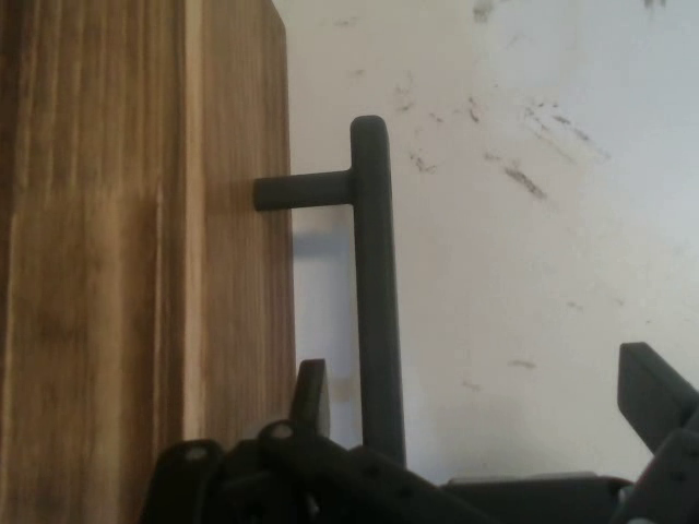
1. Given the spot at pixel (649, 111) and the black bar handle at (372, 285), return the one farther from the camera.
The spot at pixel (649, 111).
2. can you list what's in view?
there's a wooden panel, a dark handle, a pale scuffed surface and parts of a black gripper.
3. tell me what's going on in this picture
a black gripper is reaching in from the bottom, with its fingers on either side of a dark bar handle. the handle is attached to a brown wooden piece on the left. behind it is a pale surface with dark scuff marks.
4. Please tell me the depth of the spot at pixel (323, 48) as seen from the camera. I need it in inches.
13.4 inches.
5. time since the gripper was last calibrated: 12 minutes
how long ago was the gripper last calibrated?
it was last calibrated 12 minutes ago.
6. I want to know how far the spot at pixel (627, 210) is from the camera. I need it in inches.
11.9 inches.
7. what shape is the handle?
it's a long straight bar with a shorter post sticking out at a right angle near one end.
